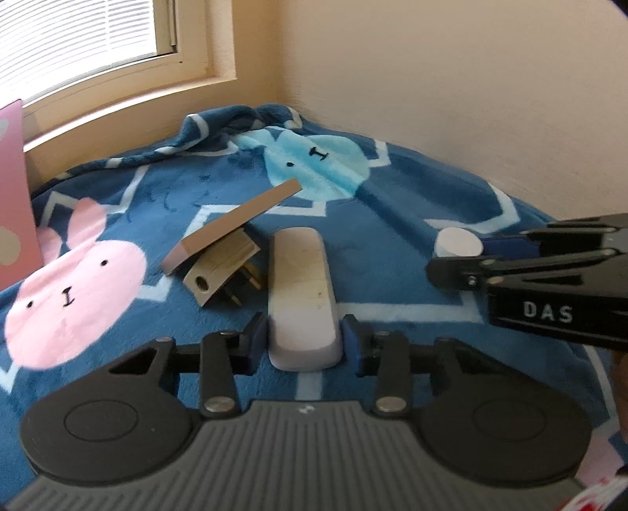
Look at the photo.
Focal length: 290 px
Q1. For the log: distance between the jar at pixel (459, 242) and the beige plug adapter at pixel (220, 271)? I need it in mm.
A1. 145 mm

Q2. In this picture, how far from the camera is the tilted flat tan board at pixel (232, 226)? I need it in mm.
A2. 152 mm

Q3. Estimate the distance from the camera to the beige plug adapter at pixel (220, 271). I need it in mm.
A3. 159 mm

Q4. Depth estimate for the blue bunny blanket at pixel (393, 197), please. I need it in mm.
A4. 274 mm

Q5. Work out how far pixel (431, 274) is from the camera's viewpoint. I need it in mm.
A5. 162 mm

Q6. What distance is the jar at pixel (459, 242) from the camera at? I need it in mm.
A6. 165 mm

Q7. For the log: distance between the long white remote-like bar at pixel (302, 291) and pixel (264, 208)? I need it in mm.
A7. 54 mm

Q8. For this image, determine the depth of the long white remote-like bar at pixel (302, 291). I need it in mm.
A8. 173 mm

